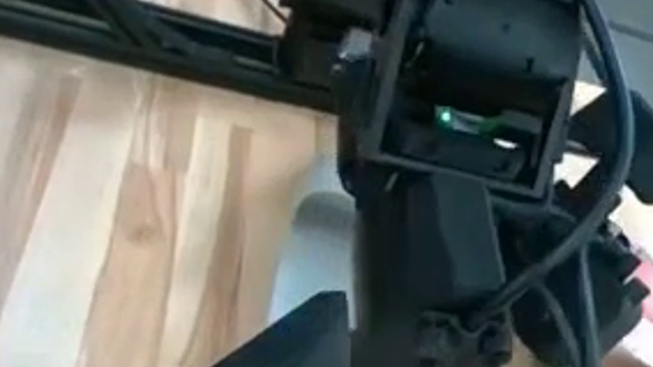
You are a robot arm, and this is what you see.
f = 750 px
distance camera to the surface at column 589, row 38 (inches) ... 11
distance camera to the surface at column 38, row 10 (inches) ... 26
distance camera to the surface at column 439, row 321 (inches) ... 10
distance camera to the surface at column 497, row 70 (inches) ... 10
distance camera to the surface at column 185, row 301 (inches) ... 20
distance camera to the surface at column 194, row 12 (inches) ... 29
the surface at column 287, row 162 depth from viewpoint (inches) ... 25
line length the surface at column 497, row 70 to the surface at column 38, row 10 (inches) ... 19
